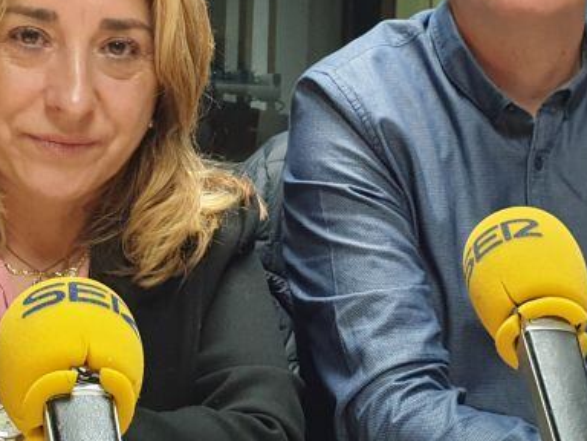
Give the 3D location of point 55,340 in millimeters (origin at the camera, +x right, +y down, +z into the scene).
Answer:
(-133, 67, 711)

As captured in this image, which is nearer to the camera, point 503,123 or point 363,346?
point 363,346

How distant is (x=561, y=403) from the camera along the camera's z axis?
0.70 m

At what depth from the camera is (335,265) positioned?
4.52 feet

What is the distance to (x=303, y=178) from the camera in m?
1.49

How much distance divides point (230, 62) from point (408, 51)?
4.92 ft

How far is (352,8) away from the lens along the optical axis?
3.16 metres

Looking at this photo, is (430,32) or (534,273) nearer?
(534,273)

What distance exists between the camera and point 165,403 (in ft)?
4.37

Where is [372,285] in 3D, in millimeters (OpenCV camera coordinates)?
(85, 69, 1348)

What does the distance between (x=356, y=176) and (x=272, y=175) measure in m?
0.29

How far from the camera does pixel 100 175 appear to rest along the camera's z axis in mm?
1334

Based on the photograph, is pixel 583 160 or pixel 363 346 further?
pixel 583 160

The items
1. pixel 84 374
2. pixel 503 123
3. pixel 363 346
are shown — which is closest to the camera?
pixel 84 374

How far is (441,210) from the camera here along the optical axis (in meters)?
1.49

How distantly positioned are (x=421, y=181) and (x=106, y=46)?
42 cm

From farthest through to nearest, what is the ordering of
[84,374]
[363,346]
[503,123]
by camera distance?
[503,123] → [363,346] → [84,374]

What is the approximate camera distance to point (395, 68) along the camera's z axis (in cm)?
158

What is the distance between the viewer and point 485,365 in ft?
4.78

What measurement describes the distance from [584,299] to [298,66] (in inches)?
93.9

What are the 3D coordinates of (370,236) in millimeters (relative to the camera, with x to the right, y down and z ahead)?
(86, 18, 1394)

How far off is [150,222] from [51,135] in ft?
0.48

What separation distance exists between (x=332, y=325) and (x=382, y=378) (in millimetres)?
106
